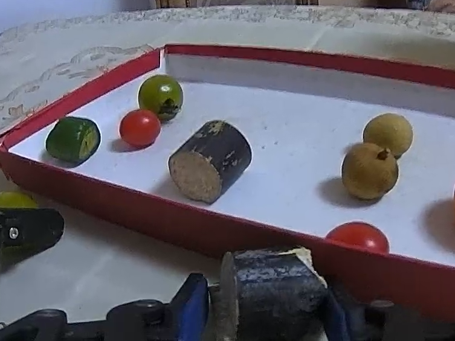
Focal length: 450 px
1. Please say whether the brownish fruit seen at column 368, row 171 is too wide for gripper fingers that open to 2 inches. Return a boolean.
False
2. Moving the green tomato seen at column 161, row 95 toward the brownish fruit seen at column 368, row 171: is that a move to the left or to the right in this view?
right
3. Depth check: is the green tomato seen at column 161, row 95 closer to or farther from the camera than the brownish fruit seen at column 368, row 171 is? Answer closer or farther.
farther
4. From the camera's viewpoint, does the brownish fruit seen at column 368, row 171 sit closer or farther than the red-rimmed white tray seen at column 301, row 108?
closer
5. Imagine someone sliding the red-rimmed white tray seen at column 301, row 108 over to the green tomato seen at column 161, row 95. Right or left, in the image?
left
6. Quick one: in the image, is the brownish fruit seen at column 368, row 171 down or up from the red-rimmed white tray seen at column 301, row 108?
down
